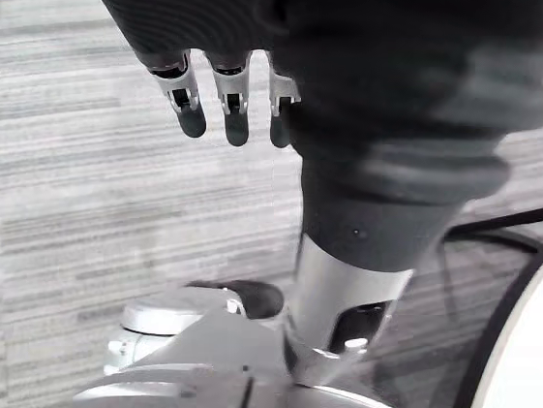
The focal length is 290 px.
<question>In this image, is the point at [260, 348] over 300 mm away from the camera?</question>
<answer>Nope</answer>
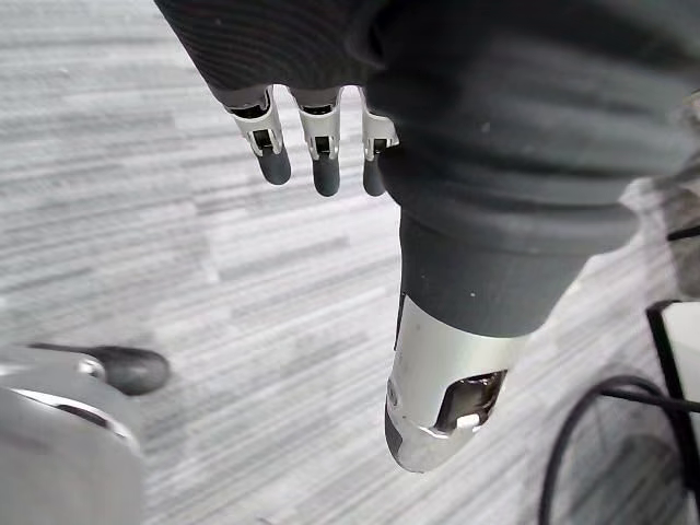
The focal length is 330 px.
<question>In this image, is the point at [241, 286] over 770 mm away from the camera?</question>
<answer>Nope</answer>
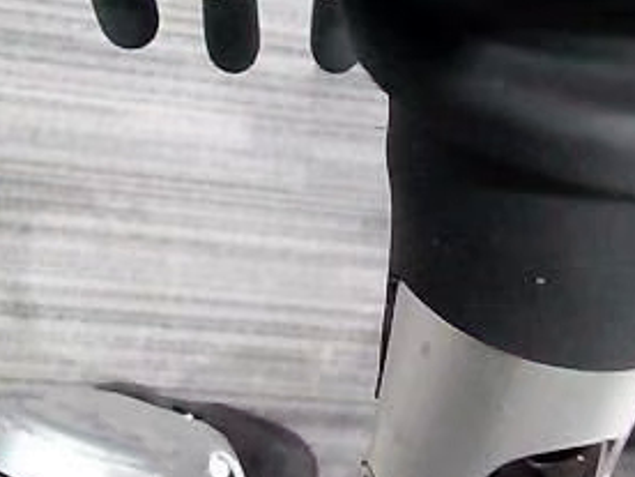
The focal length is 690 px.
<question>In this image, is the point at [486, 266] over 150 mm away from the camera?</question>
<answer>Nope</answer>
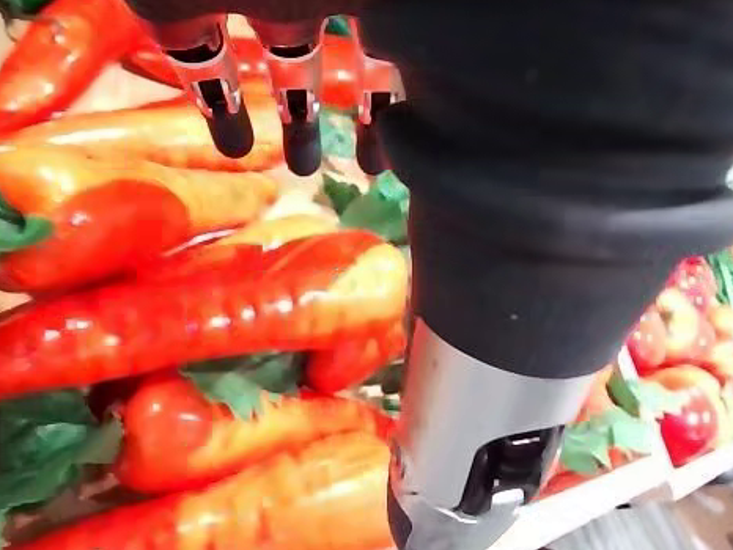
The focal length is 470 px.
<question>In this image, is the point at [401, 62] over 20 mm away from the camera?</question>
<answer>Yep</answer>
